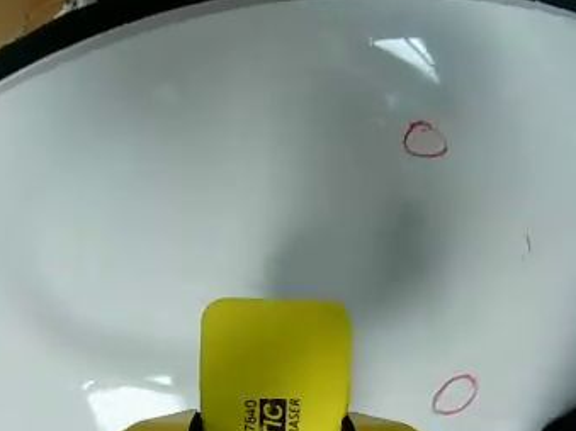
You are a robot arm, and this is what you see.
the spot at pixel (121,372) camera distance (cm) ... 17.7
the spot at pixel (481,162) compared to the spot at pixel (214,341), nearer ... spot at pixel (214,341)
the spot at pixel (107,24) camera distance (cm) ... 23.1
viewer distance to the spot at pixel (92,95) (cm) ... 21.2
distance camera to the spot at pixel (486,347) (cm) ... 20.4
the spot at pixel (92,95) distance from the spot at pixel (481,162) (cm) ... 27.7
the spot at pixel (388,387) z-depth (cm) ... 19.2
